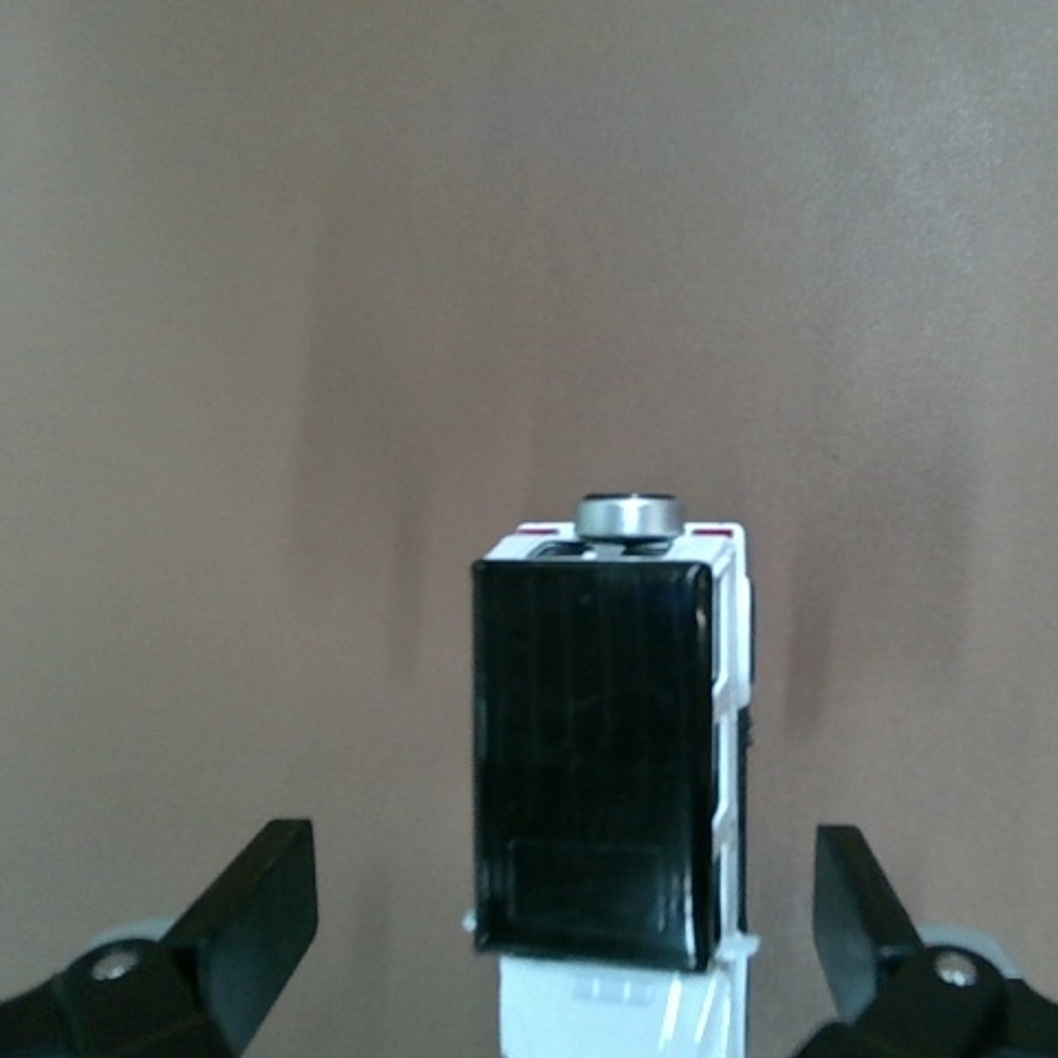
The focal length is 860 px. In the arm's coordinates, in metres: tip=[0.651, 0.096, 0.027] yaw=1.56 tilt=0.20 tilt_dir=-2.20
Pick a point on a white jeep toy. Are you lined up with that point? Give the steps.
White jeep toy: pixel (620, 774)
Going straight down, the gripper lands at: (573, 842)
Gap right in the image ≈ 0.015 m
Gap up in the image ≈ 0.022 m
Image right, in the arm's axes = (cos(yaw), sin(yaw)) = (cos(1.56), sin(1.56)) = (0.011, 1.000)
Image up, in the arm's axes = (-sin(yaw), cos(yaw)) = (-1.000, 0.011)
Move = gap right × image right + gap up × image up = 0.015 × (0.011, 1.000) + 0.022 × (-1.000, 0.011) = (-0.022, 0.015) m
Target = tip + move = (0.651, 0.096) + (-0.022, 0.015) = (0.629, 0.111) m
Distance to move = √((-0.022)² + 0.015²) = 0.027 m
Lined up (within 0.02 m)? 0.027 ≥ 0.02, so no
